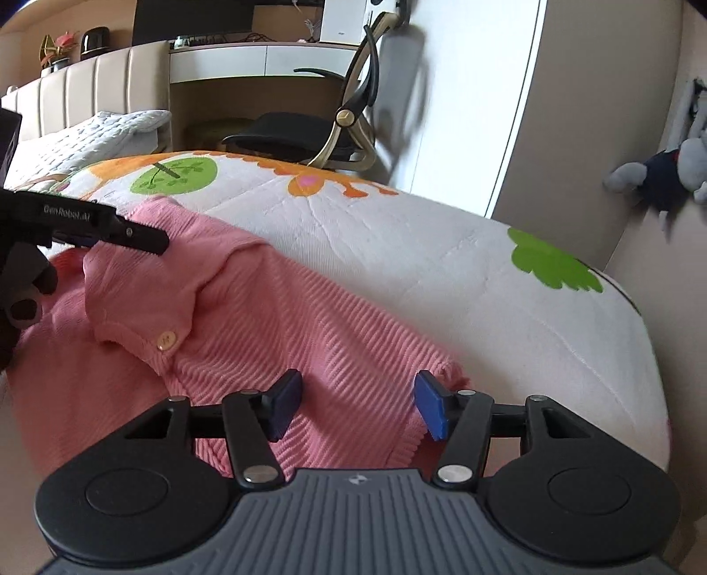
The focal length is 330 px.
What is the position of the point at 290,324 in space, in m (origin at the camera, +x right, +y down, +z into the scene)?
(-0.035, 0.012, 0.167)

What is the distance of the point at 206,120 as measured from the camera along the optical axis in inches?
61.42

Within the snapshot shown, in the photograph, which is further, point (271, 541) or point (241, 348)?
point (241, 348)

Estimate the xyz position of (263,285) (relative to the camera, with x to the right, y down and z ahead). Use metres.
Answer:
(-0.054, -0.009, 0.179)

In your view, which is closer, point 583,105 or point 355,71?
point 583,105

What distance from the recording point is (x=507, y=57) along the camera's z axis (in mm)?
464

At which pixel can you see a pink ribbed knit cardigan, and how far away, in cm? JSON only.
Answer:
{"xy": [274, 319], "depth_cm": 17.0}

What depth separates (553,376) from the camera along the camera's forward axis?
208mm

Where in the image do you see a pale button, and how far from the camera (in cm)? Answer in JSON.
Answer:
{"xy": [166, 341], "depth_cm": 16.1}

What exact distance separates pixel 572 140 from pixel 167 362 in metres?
0.769

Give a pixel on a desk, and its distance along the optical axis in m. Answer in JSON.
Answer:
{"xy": [256, 62], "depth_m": 1.138}

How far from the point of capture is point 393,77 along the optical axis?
0.977 metres

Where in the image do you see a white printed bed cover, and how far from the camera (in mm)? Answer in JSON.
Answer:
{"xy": [442, 248], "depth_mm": 314}

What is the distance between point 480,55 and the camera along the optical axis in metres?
0.538

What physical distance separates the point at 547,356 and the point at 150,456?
0.836 feet

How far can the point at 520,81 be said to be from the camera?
456mm

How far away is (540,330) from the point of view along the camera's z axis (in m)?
0.244

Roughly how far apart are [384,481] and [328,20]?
5.865ft

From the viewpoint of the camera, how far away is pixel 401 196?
38.9 centimetres

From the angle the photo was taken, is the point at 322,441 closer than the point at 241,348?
Yes

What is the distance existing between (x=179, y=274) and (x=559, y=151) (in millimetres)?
709
